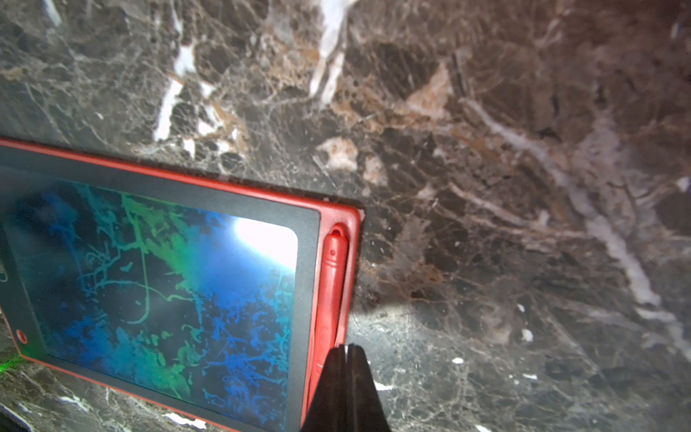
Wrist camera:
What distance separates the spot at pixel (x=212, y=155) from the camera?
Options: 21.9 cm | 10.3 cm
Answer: 10.3 cm
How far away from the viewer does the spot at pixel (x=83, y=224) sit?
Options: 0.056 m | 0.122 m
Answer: 0.122 m
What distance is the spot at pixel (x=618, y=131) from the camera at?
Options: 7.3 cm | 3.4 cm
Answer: 7.3 cm
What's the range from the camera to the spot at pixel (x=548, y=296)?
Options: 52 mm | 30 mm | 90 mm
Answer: 90 mm
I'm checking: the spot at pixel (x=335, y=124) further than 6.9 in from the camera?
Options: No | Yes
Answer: No
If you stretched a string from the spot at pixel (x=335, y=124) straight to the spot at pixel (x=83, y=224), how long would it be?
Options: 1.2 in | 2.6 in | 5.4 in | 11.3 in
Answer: 5.4 in
